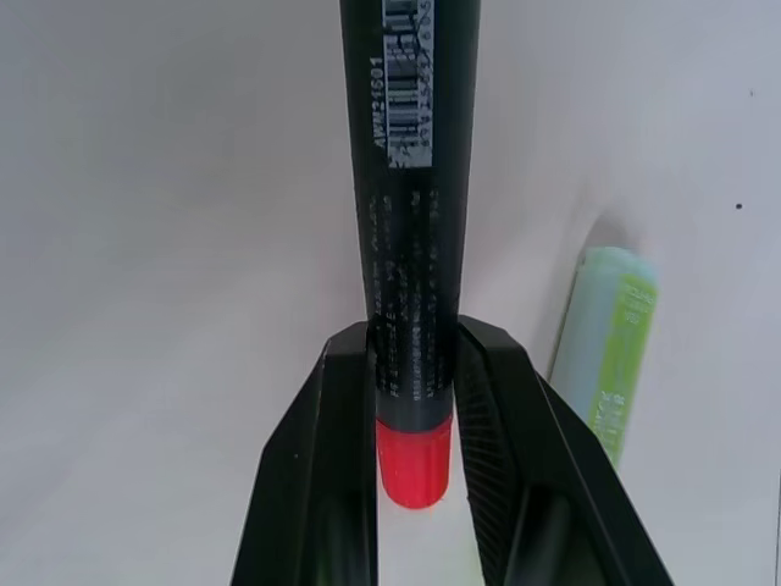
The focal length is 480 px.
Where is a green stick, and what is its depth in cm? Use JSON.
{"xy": [607, 348], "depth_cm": 13.7}
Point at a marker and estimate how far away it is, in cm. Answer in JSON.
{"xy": [409, 183], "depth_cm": 6.7}
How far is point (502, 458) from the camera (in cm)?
6.4
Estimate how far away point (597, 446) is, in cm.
6.4
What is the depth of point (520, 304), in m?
0.129
